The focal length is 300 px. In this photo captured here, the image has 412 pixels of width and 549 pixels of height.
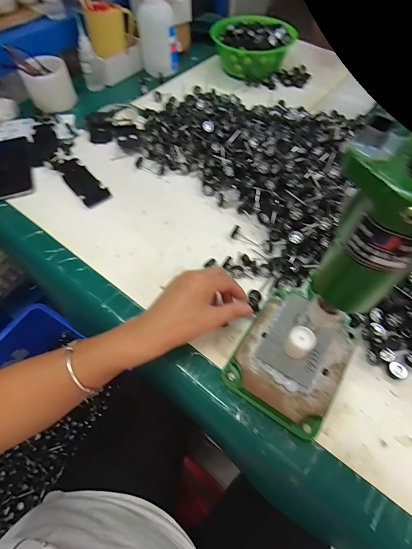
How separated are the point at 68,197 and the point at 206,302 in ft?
1.099

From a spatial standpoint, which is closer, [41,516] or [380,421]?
[380,421]

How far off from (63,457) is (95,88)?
3.144 ft

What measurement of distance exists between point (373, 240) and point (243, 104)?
1.957 ft

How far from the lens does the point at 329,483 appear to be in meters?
0.299

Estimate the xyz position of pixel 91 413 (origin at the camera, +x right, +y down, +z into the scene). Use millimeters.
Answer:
(-329, 399, 859)

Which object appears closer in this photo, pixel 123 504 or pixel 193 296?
pixel 193 296

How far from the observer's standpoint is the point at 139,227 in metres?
0.472

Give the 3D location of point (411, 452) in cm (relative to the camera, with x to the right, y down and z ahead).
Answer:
(21.7, 18.8, 31.5)

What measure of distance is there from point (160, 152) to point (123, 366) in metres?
0.404

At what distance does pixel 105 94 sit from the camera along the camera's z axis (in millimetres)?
704

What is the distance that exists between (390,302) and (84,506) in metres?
0.472

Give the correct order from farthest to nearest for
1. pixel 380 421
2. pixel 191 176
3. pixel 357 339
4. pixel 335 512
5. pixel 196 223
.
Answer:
pixel 191 176 → pixel 196 223 → pixel 357 339 → pixel 380 421 → pixel 335 512

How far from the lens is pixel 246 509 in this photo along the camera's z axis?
47.1 centimetres

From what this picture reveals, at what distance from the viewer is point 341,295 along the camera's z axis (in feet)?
0.671

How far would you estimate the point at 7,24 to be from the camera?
2.069 feet

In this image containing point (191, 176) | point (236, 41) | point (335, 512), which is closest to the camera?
point (335, 512)

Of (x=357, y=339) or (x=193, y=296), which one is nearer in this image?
(x=193, y=296)

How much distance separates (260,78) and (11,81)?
2.264 ft

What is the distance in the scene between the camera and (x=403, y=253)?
146 mm

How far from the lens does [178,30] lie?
738mm

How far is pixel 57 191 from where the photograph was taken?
20.15 inches

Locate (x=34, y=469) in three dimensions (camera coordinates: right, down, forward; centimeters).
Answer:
(-47.9, 54.5, 83.5)
